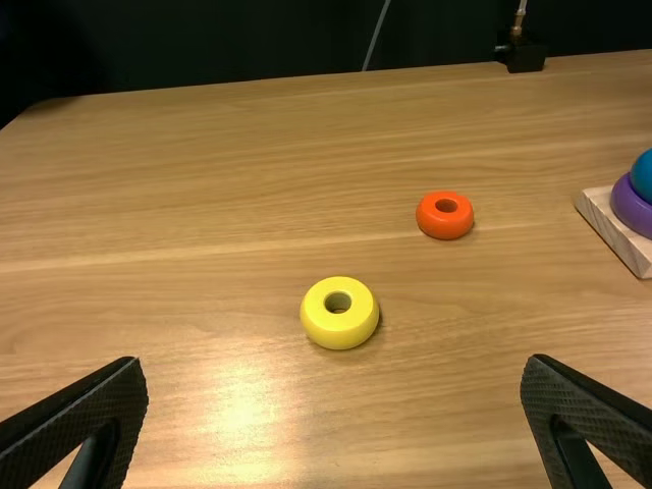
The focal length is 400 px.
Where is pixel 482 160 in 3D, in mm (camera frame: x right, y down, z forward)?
(147, -79, 382)

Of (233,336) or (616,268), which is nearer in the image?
(233,336)

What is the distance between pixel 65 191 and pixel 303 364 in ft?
1.028

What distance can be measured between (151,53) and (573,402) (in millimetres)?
650

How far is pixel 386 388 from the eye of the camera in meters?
0.220

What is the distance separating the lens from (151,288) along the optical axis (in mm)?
285

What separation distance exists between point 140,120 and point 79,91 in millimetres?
178

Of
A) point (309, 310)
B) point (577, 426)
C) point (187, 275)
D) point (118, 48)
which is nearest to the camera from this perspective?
point (577, 426)

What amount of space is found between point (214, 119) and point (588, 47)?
1.936 feet

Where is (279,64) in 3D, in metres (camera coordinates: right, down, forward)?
(-0.074, -0.263, 0.586)

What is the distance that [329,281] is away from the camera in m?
0.255

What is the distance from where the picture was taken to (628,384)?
213mm

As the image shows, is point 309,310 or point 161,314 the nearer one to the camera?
point 309,310

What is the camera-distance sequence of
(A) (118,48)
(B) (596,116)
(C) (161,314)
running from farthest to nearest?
1. (A) (118,48)
2. (B) (596,116)
3. (C) (161,314)

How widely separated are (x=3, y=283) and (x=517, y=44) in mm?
614

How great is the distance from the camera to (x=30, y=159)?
441mm

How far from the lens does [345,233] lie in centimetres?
31.7

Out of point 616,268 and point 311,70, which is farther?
point 311,70

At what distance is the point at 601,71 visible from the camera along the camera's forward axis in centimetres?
52.1

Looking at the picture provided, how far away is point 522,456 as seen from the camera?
19.0cm

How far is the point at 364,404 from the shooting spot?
0.214 m

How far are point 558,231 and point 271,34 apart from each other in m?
0.465

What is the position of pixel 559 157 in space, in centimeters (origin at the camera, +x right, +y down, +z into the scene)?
(22.0, -8.2, 37.8)
